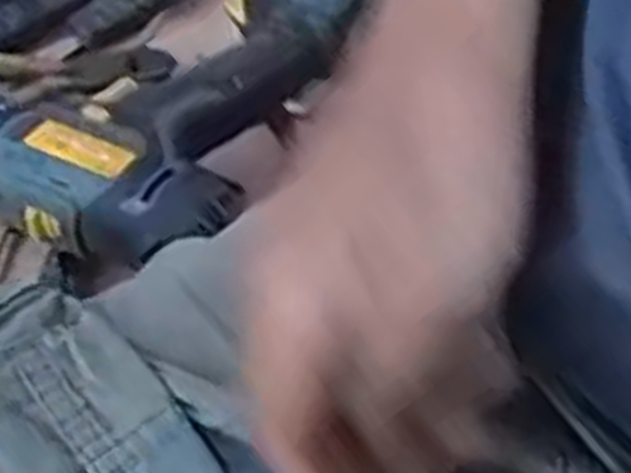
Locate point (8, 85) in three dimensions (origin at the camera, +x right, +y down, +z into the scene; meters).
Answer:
(-0.162, -0.080, 0.588)

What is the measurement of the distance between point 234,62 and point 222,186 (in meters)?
0.091

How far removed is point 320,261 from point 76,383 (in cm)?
12.1

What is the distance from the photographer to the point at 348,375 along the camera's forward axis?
27.9cm

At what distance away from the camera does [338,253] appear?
0.879ft

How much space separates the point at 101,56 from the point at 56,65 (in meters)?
0.025

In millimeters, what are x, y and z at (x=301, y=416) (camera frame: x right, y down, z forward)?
(-4, 43, 278)

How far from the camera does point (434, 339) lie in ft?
0.922

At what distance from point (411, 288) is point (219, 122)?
0.863ft

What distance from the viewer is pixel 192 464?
342mm

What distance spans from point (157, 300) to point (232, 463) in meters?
0.070

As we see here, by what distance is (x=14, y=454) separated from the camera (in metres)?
0.332

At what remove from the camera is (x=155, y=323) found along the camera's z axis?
37.6cm

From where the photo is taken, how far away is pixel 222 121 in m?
0.521

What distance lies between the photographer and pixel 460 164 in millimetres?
267

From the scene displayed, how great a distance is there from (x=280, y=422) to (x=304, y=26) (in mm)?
298

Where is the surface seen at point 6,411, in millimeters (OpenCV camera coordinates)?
(-93, 53, 340)

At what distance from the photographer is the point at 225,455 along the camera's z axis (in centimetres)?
34.3
